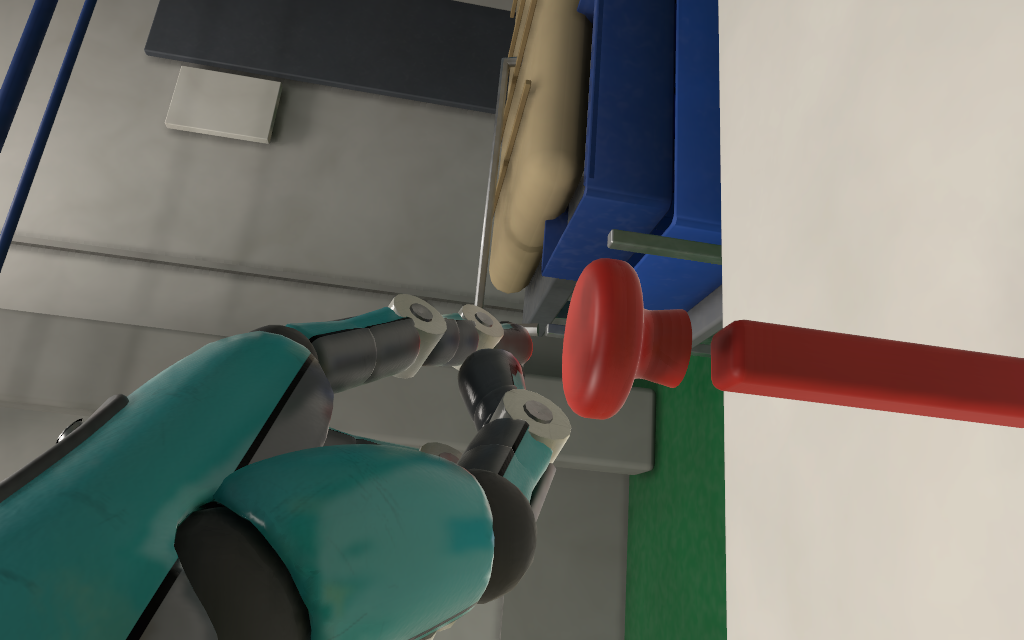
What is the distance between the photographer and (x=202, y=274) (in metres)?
3.239

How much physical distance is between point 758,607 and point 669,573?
7.441 ft

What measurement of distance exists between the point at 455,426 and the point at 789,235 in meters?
2.370

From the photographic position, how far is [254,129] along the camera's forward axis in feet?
11.292

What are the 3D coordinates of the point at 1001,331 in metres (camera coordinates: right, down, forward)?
(0.233, 0.005, 0.324)

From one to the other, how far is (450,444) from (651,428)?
2.839 feet

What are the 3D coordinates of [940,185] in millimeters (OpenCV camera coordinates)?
(237, -74, 377)

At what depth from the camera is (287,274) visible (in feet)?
10.686

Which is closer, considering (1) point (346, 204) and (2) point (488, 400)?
(2) point (488, 400)

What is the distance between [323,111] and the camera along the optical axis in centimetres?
360.5

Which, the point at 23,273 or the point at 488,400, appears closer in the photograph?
the point at 488,400

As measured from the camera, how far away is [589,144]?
137.0cm

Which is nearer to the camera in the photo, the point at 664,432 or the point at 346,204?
the point at 664,432

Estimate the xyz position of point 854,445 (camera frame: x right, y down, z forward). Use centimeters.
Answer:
(21.1, 7.7, 42.1)

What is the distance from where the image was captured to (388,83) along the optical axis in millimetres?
3645

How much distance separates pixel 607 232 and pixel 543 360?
1895mm

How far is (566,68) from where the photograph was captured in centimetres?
168.7

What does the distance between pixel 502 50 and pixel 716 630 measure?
10.108ft

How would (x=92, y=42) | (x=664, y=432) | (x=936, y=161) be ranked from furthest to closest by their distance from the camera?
(x=92, y=42), (x=664, y=432), (x=936, y=161)

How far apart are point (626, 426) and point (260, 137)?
2290mm

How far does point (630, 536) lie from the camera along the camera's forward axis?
3101 millimetres

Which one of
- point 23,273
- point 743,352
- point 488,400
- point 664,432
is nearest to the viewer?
point 488,400

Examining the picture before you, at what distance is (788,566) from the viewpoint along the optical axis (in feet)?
1.556
